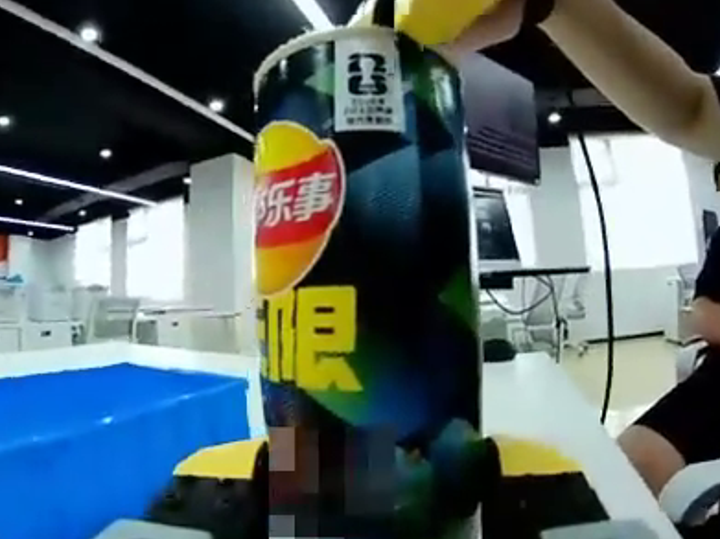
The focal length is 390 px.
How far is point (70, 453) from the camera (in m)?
0.123
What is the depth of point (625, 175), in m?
4.206
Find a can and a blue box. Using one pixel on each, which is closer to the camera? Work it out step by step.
Can: at (361, 186), depth ≈ 8.8 cm
Blue box: at (76, 460), depth ≈ 12.5 cm
Depths: 8.8 < 12.5
Closer to the camera: can
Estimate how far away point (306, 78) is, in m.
0.096
